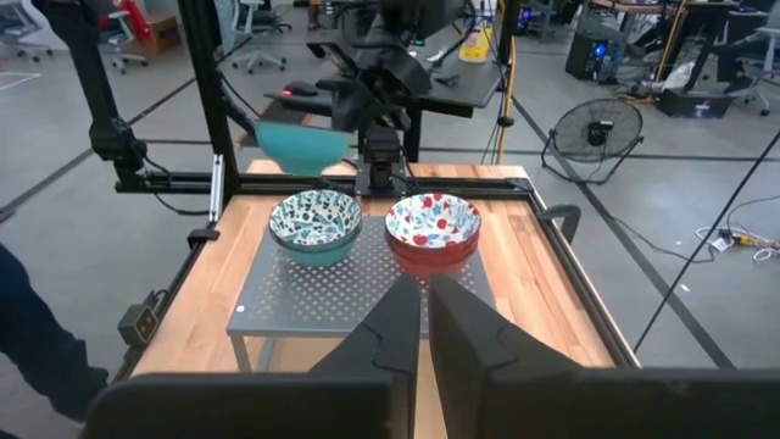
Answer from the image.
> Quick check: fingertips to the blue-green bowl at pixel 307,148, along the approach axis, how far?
Roughly 34.0 cm ahead of the tips.
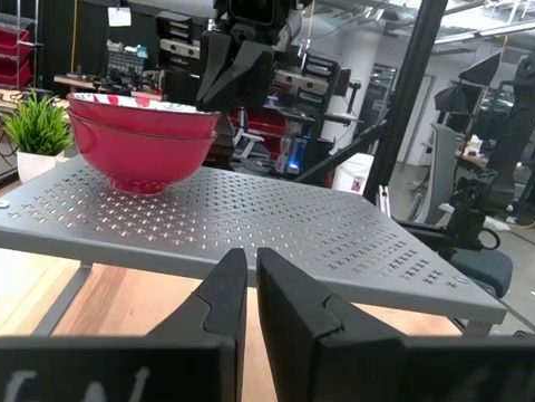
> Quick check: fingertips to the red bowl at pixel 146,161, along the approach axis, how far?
Roughly 14.7 cm ahead of the tips.
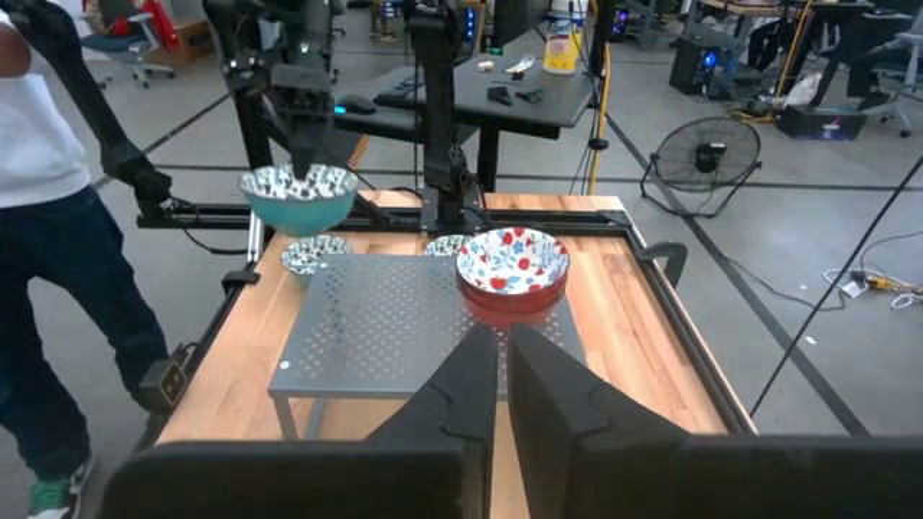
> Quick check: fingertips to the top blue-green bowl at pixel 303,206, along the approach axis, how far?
Roughly 35.6 cm ahead of the tips.
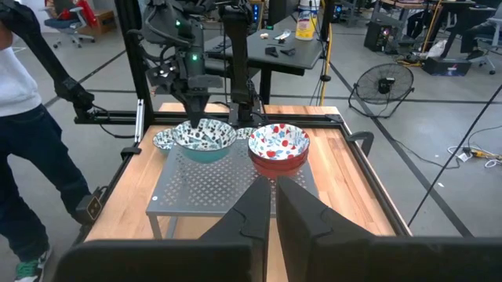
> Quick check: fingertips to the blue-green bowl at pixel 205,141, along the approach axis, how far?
Roughly 39.7 cm ahead of the tips.
